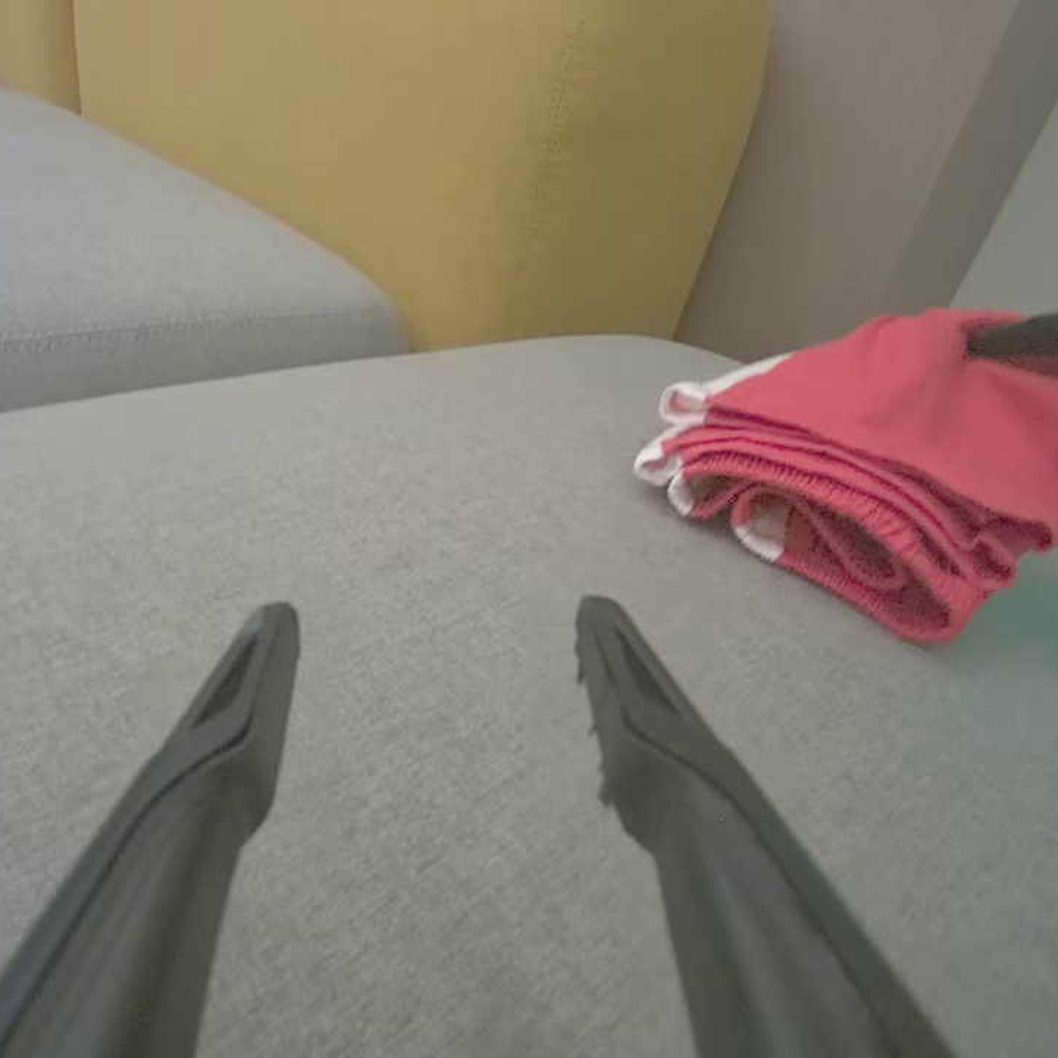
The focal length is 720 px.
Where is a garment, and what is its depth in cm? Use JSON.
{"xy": [898, 460], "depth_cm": 26.4}
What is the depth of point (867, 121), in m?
0.646
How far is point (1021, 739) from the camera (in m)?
0.255
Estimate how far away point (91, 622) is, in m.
0.210
